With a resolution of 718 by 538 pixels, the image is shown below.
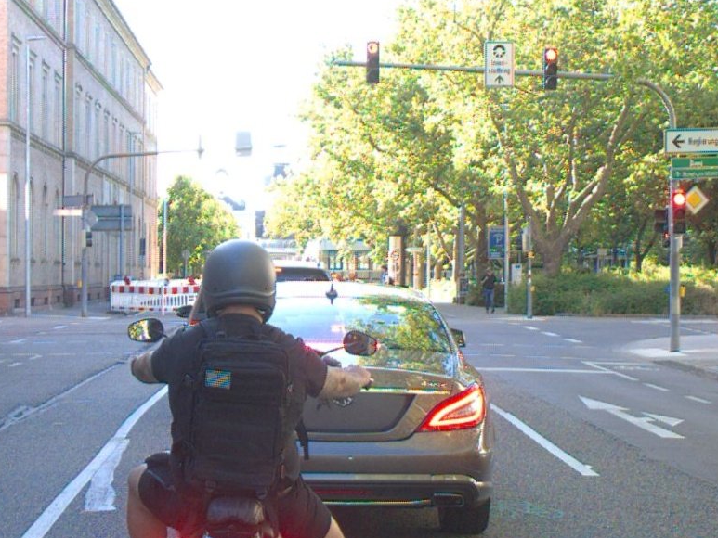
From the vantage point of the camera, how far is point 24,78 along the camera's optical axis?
50945 millimetres

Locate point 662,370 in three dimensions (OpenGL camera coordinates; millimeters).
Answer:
(5100, -1626, -25401)

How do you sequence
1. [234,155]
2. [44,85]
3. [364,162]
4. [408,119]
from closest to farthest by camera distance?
[234,155] < [44,85] < [408,119] < [364,162]

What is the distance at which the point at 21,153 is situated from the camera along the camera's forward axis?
50.5m

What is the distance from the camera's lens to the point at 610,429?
15.2 metres

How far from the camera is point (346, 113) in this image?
76.4m

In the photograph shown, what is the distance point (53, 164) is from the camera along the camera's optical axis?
5743cm

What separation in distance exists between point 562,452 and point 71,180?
1943 inches

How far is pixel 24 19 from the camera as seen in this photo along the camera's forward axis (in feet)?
167

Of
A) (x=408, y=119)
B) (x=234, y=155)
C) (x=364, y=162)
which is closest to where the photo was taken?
(x=234, y=155)

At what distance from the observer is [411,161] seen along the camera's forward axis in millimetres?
70844

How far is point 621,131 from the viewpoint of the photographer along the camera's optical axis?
63966 millimetres

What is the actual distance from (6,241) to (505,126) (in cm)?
2244

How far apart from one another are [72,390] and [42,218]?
35820 mm

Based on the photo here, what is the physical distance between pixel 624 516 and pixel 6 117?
4089cm

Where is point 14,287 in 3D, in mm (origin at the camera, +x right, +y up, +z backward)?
(-11334, -567, -49021)

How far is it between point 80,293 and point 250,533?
5855cm

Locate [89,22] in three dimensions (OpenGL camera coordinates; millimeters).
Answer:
(-11941, 10434, -66131)

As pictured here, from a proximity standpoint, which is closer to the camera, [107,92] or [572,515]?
[572,515]

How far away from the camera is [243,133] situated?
170 feet

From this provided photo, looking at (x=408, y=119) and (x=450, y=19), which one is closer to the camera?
(x=450, y=19)

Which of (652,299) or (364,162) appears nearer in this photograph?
(652,299)

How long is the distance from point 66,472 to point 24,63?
4144 centimetres
